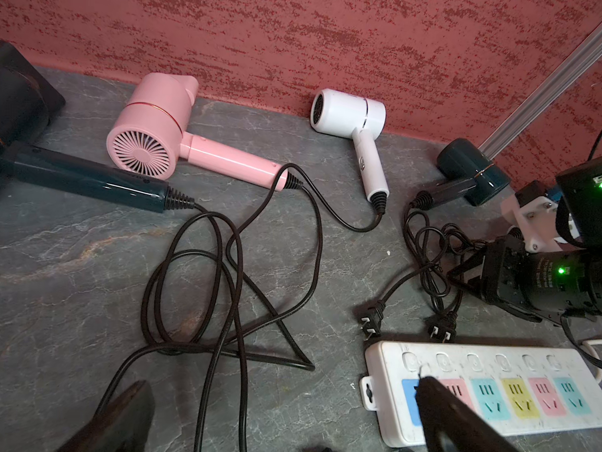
- In a top-to-bottom list of what's in the photo, would the white power strip be placed after the black plug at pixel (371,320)?
- yes
- Is nudging the white power strip to the right in the camera frame the way to close the gap between it and the gripper?
- no
- With image x growing to the right, if the target is the black plug and the gripper is at the white power strip, is the error (target x minus gripper x) positive or negative?
- negative
- If the screen darkens row by row starting at the top, which of the white power strip or the black plug goes dark first?
- the black plug
